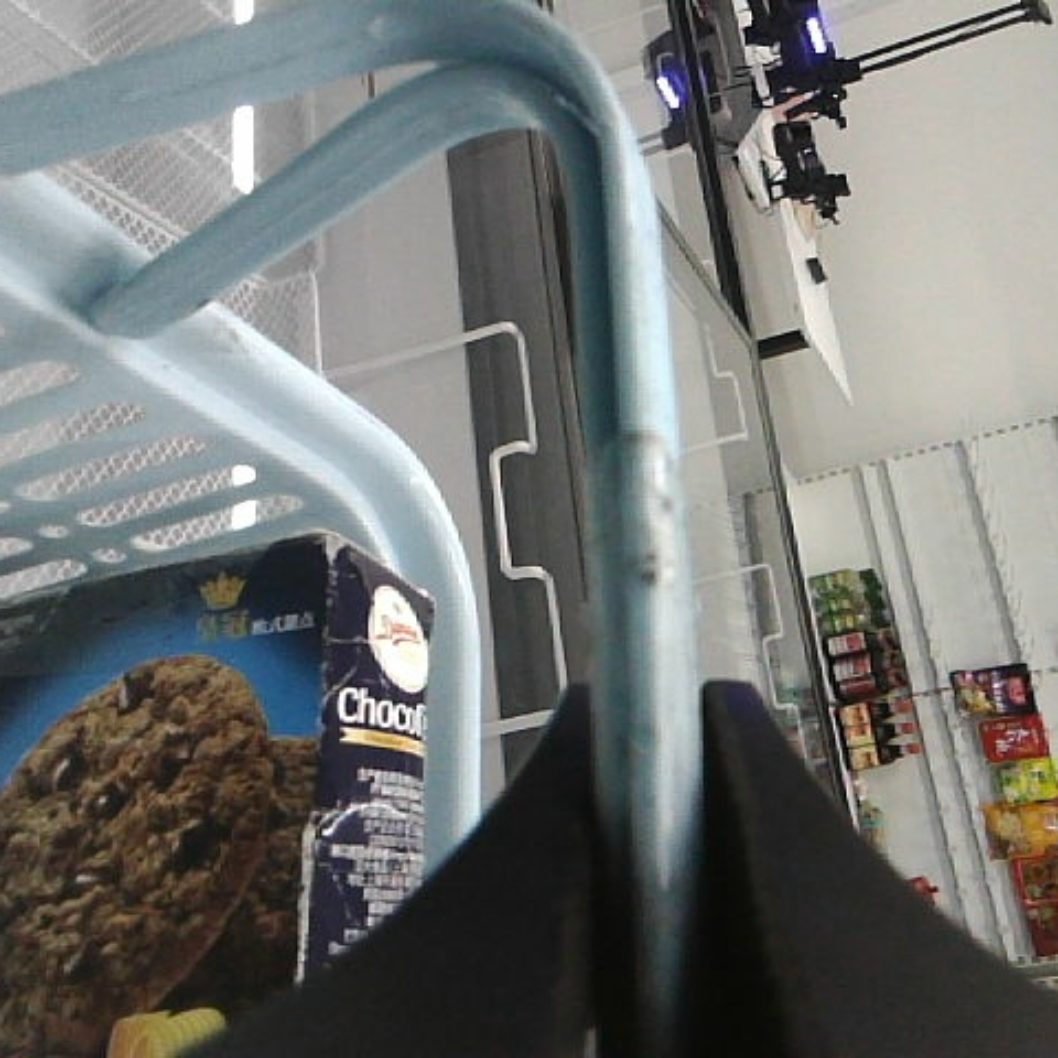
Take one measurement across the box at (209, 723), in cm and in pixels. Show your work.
Real size ~ 8.5 cm
Opposite edges: (209, 558), (209, 1006)
Apparent size = 1006 - 558 = 448 px
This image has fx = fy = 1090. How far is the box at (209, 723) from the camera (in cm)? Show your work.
Depth = focal length * real size / apparent size = 1090 * 8.5 / 448 = 20.7 cm
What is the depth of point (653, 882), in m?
0.09
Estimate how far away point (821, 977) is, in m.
0.07
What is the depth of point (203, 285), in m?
0.18
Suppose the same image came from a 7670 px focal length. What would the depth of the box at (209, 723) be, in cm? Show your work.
Depth = focal length * real size / apparent size = 7670 * 8.5 / 448 = 145.5 cm
